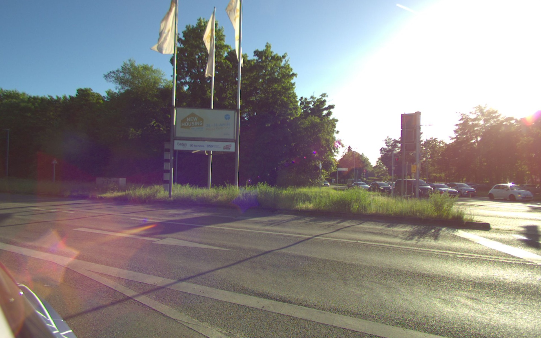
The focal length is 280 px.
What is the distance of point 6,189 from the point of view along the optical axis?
64.9 feet

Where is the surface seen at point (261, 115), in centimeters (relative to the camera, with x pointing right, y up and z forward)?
(-46, 542, 3000)

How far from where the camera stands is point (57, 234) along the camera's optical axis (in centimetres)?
698

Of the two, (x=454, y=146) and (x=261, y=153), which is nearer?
(x=261, y=153)

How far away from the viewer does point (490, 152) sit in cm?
6250

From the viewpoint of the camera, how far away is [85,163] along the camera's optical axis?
132 feet

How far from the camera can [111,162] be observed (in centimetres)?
4141

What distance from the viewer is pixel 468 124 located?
68603 mm

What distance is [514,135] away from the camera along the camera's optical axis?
2656 inches

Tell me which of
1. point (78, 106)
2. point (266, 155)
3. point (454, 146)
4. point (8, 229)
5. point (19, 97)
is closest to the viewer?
point (8, 229)

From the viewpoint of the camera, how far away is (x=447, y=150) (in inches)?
3145

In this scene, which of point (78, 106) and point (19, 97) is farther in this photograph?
point (19, 97)

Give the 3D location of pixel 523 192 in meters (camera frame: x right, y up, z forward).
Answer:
(22.17, -2.08, 24.18)

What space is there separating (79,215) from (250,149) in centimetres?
2440

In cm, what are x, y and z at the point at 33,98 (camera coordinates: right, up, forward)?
(-4845, 1419, 5862)

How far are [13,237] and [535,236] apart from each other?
12.8 metres

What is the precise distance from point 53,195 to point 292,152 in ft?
93.2

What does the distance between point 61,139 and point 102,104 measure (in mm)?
15831

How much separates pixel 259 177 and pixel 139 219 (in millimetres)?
22759

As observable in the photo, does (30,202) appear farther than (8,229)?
Yes

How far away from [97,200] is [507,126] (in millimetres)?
77576

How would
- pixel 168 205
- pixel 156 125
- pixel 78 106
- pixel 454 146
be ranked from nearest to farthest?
pixel 168 205 < pixel 156 125 < pixel 78 106 < pixel 454 146

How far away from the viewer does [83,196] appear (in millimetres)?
15944
